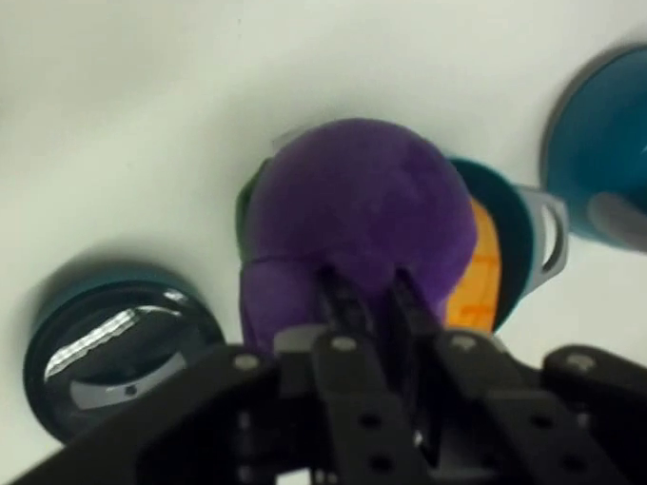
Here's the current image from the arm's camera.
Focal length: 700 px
- depth from camera for pixel (150,76)
Roughly is fine. Tell me briefly.
- Its depth is about 0.35 metres.
- Pixel (322,260) further away than pixel (551,164)? Return a boolean.
- False
- I'd like to know the distance between pixel (626,371) and pixel (150,76). Roughly is fine. Tell me briefly.
- About 0.29 metres apart.
- Please compute the straight-line distance between pixel (551,164) and pixel (99,261). Roughly is fine. Tell me briefly.
- My estimate is 0.28 metres.
- What's the distance from my viewpoint to pixel (457,431)? Roughly is fine. Tell me briefly.
- Its depth is about 0.12 metres.
- Tell me whether pixel (205,397) is closer to the camera than pixel (99,261). Return a boolean.
- True
- What's the camera's distance to pixel (626,371)? Roughly is fine. Tell me briefly.
- Somewhere near 0.13 metres.
- What's the as-the-crow-flies distance from pixel (205,397) to pixel (457,431)? Roughly is fine. Tell me briefly.
- Just about 0.04 metres.
